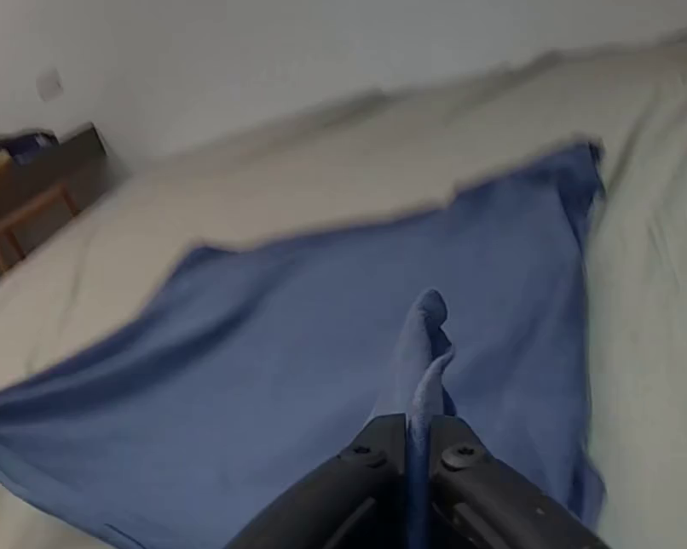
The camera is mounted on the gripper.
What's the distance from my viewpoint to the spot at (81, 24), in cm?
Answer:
Maybe 156.1 centimeters.
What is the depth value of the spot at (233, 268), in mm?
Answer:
Looks like 635 millimeters.
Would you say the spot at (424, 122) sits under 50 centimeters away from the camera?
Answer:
No
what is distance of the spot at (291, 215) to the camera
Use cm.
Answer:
Roughly 79.2 centimeters from the viewpoint.
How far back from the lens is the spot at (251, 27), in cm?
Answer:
Close to 138.5 centimeters.
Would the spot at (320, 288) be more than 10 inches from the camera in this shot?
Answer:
Yes
